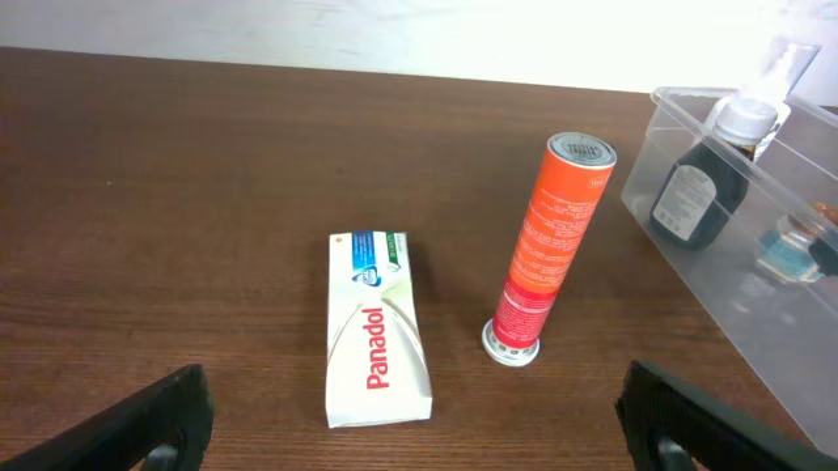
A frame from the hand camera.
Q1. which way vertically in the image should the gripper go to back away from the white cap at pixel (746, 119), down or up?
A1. down

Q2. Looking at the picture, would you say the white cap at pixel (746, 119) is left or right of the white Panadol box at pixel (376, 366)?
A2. right

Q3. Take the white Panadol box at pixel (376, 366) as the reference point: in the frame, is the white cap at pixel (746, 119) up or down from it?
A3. up

